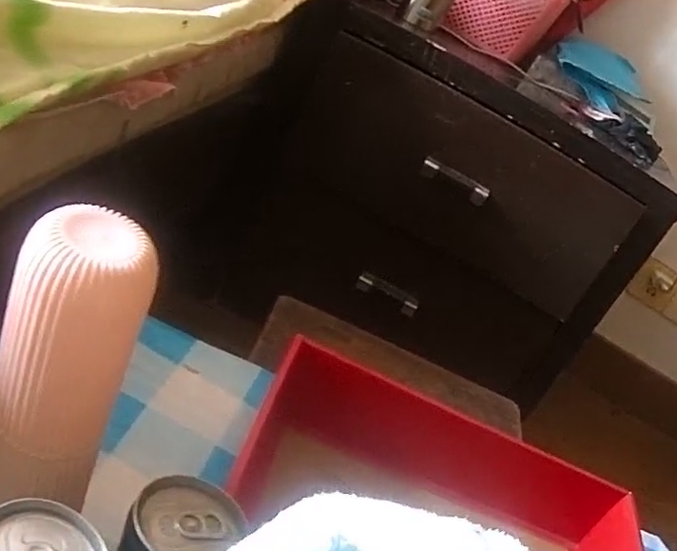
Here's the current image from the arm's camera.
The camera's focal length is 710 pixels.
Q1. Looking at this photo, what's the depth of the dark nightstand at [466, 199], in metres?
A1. Approximately 0.903 metres.

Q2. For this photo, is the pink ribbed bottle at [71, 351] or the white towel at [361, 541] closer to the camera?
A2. The white towel.

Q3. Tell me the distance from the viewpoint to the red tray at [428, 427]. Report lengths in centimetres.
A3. Approximately 50.1 centimetres.

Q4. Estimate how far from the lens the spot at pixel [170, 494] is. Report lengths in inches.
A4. Approximately 12.0 inches.

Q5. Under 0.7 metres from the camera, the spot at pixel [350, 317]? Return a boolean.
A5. False

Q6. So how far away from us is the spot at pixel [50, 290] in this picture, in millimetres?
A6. Approximately 248 millimetres.

